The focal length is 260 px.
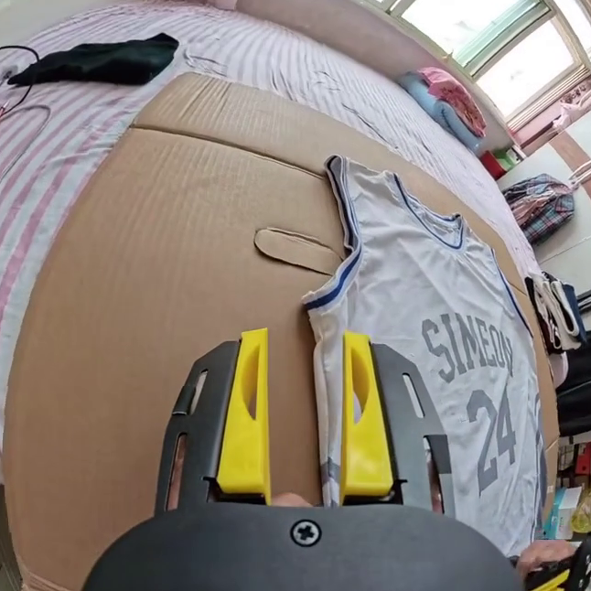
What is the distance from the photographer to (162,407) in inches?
5.63

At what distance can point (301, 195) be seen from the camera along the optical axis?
0.30 metres

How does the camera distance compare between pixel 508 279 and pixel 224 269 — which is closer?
pixel 224 269

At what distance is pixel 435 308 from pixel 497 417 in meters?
0.20

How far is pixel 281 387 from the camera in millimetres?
183

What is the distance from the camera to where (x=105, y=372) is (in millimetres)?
137

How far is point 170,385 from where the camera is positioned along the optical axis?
0.15 m

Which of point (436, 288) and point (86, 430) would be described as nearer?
point (86, 430)

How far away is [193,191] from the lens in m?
0.24

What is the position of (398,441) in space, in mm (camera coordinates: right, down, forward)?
(31, 43, 65)

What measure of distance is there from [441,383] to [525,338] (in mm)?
417

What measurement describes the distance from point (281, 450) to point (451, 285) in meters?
0.35

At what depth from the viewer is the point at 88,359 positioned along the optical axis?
5.35 inches

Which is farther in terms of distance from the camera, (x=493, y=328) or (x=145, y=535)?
(x=493, y=328)

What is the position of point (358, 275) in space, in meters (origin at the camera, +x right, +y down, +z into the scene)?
(0.066, -0.022, 0.269)

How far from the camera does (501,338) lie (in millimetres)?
386

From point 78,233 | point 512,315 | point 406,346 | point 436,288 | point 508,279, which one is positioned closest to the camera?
point 78,233

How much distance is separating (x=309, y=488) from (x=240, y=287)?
167 mm

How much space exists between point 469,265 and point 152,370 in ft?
1.74

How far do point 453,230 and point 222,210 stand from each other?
460 mm

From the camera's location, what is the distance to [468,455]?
0.23 meters

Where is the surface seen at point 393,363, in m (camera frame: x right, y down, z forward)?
(0.039, 0.026, 0.095)

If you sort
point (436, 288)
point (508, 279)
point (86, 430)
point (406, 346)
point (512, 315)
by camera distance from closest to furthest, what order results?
point (86, 430)
point (406, 346)
point (436, 288)
point (512, 315)
point (508, 279)
